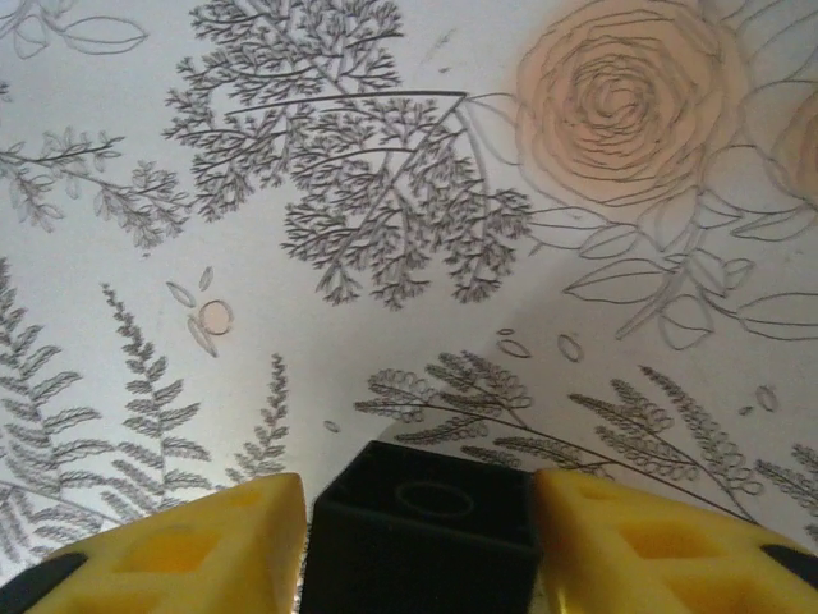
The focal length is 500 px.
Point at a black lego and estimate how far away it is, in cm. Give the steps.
Location: (422, 517)
Edges: (311, 527), (533, 527)
Span in pixels = 533 - 311 = 222 px
Real span: about 3.2 cm
Distance from the camera = focal length * real span / span in pixels = 500 * 3.2 / 222 = 7.2 cm
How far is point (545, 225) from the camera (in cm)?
9.4
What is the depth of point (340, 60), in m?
0.100
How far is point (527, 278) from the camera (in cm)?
9.4
